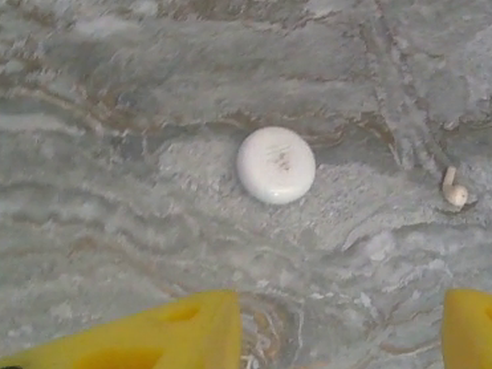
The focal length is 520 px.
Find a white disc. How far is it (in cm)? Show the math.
Position in the image: (276, 162)
Endpoints: (238, 165), (314, 165)
Size in pixels = 314 − 238 = 76 px
Real size ≈ 4.7 cm
Distance = focal length × real size / size in pixels = 520 × 4.7 / 76 = 32.2 cm
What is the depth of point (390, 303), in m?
0.325
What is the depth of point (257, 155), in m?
0.314
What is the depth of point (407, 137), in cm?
39.2
